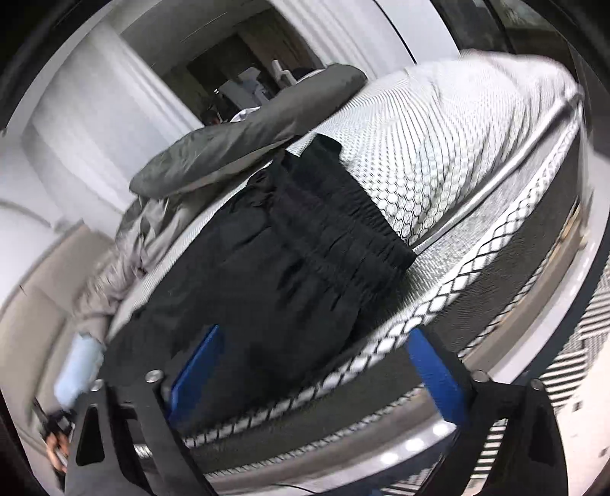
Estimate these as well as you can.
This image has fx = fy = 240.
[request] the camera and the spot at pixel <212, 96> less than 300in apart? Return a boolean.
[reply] true
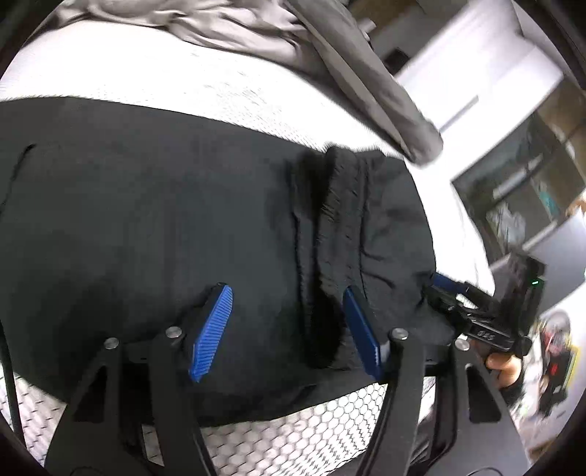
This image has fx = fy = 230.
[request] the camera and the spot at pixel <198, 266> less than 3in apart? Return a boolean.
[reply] false
